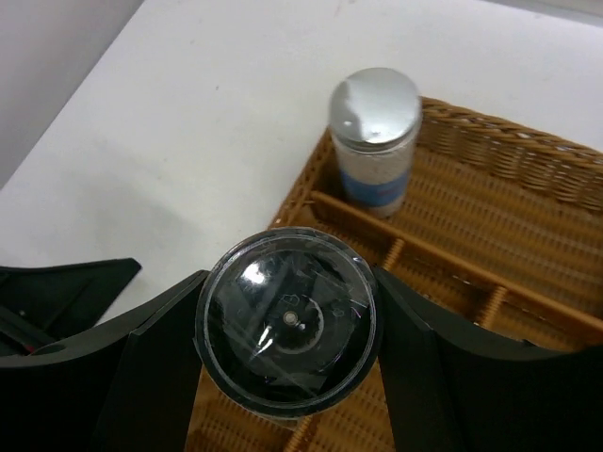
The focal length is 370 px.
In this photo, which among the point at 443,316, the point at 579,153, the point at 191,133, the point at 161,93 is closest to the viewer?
the point at 443,316

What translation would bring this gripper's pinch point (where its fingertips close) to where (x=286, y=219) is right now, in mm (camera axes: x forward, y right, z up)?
(183, -10, 28)

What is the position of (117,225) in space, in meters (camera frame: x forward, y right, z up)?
(0.435, -0.219, 0.004)

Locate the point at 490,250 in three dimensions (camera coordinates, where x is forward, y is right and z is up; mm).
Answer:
(337, 171, -19)

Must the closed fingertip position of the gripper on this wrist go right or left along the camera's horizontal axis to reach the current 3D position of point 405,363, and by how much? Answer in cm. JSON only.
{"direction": "right", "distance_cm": 3.1}

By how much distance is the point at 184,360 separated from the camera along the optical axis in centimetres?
11.1

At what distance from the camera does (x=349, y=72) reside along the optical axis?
435mm

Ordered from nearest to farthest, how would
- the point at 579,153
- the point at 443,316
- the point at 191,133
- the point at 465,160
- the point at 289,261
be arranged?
the point at 443,316, the point at 289,261, the point at 579,153, the point at 465,160, the point at 191,133

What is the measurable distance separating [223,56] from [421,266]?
1.198ft

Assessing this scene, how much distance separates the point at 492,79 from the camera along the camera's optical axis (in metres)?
0.396

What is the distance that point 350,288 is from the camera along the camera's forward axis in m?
0.126

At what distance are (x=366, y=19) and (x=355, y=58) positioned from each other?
61mm

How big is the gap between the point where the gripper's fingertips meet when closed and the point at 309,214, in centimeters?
21.2

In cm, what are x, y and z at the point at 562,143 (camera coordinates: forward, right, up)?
(30.0, 21.3, 7.0)

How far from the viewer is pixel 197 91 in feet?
1.553

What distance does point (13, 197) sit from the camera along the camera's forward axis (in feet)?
1.579

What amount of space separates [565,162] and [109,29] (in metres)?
0.628

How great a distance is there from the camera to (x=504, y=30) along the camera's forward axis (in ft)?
1.349

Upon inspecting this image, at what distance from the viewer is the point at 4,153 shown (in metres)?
0.510

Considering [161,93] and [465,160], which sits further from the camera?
[161,93]

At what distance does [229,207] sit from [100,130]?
22.9cm

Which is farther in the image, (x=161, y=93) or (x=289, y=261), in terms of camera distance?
(x=161, y=93)

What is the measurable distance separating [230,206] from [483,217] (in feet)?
0.851

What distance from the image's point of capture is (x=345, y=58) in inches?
17.42

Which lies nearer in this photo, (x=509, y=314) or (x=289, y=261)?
(x=289, y=261)

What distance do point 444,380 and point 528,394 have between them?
0.023m

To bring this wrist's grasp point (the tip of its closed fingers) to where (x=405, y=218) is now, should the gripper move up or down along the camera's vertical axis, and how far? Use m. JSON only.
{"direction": "up", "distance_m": 0.029}
